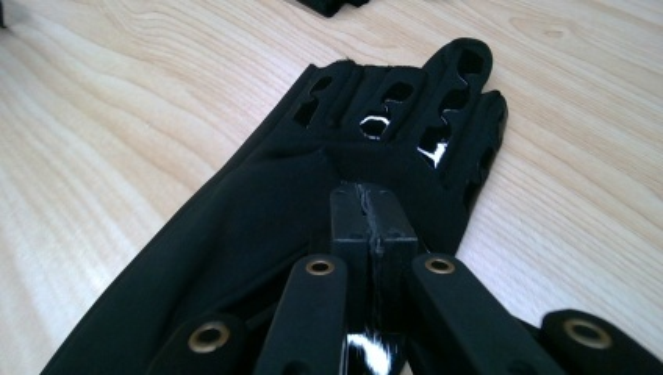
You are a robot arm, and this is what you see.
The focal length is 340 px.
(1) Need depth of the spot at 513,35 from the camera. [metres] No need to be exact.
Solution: 0.18
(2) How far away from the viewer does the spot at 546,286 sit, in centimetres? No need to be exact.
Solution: 12
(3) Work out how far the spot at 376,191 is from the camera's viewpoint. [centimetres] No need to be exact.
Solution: 10
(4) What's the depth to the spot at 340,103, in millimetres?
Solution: 145
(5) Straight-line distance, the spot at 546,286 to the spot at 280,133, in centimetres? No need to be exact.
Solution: 11
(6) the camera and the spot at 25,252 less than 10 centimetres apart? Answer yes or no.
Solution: no
